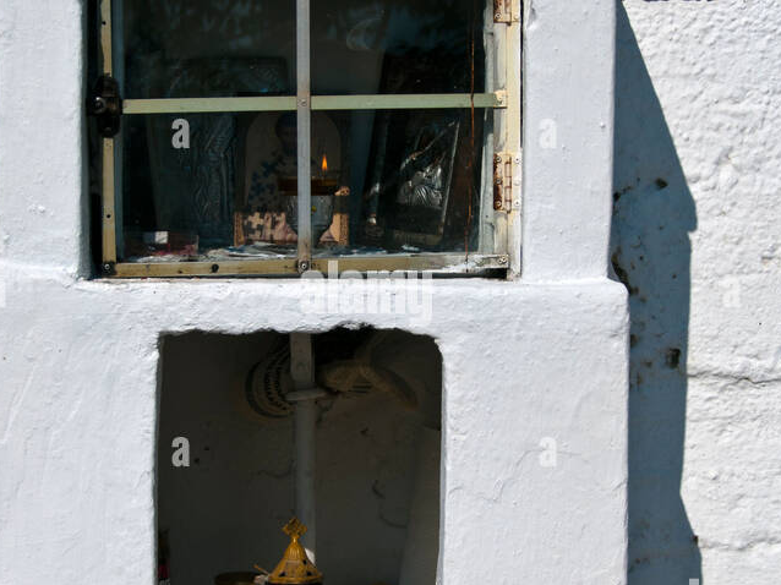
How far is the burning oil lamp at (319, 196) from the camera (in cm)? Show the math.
Opposite edges: (313, 160), (313, 245)
Physical size ≈ 18.9 cm
Apparent size = 245 - 160 = 85 px
Focal length ≈ 1500 px
Distance from the camera = focal length · physical size / apparent size = 1500 · 18.9 / 85 = 333.5 cm
